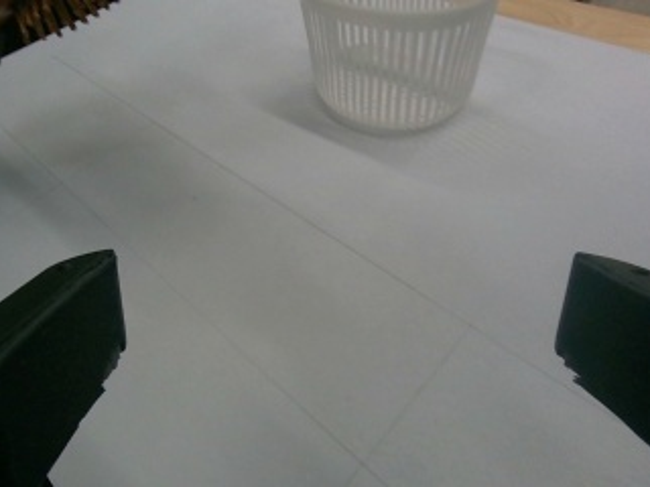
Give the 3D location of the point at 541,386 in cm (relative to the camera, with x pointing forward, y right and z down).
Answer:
(22.2, 10.6, 7.0)

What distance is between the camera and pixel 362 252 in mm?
277

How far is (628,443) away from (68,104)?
483 millimetres

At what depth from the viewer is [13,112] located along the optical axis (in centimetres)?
40.3

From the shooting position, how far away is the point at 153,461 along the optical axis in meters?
0.21

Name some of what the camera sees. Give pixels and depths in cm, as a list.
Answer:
- basket (397,61): 28.8 cm

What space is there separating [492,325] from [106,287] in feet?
0.70

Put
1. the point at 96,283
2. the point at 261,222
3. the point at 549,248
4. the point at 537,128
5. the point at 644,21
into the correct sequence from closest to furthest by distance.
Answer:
the point at 96,283 → the point at 549,248 → the point at 261,222 → the point at 537,128 → the point at 644,21

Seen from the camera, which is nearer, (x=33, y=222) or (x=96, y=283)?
(x=96, y=283)

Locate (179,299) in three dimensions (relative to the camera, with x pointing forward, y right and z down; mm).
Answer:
(267, -89, 34)

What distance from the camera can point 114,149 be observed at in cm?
35.8

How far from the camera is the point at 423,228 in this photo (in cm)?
28.5

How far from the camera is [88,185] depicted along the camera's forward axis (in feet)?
1.10

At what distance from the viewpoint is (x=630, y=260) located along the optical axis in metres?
0.26

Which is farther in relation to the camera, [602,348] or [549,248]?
[549,248]

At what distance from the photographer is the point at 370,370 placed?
232 mm

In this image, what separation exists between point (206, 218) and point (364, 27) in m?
0.16

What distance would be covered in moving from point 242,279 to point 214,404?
0.253 ft
